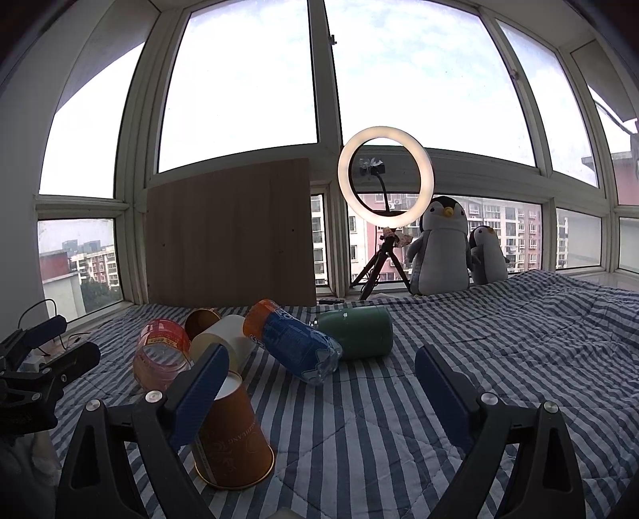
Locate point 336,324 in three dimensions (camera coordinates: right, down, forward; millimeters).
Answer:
(22, 66, 335)

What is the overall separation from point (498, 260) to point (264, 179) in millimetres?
739

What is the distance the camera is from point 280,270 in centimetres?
64.4

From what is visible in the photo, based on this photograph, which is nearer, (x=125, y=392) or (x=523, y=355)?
(x=125, y=392)

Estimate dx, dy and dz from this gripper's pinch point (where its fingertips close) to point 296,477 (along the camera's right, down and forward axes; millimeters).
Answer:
(-21, 124, 19)

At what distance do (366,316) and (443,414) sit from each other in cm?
26.8

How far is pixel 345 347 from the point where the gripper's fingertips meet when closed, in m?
0.212

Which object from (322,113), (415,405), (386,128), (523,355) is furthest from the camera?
(322,113)

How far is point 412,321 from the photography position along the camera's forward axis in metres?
0.465

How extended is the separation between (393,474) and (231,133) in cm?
88.9

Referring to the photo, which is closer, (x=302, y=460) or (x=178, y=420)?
(x=178, y=420)

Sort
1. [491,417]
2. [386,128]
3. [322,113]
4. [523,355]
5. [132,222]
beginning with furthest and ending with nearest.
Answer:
1. [132,222]
2. [322,113]
3. [386,128]
4. [523,355]
5. [491,417]

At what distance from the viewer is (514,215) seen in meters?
0.712

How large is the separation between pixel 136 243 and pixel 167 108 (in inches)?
21.16

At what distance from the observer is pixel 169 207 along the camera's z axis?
0.648 meters

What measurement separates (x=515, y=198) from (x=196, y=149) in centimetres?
115.2

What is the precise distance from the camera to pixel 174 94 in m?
0.632

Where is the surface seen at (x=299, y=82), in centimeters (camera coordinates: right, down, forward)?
(-7.1, -64.7, 63.0)

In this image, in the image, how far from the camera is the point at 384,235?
2.047 feet

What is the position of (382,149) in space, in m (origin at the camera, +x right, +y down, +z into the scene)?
(0.176, -0.358, 0.615)

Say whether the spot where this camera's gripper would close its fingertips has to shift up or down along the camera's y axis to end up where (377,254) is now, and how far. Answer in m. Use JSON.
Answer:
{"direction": "up", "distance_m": 0.095}

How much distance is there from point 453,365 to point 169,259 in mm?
767

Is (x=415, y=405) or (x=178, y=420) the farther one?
(x=415, y=405)

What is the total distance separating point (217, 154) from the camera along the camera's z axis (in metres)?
0.682

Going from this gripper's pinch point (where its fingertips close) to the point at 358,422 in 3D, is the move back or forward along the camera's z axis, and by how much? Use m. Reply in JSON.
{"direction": "forward", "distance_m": 0.084}

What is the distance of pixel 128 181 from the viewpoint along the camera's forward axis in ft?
2.124

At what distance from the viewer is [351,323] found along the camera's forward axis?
334 millimetres
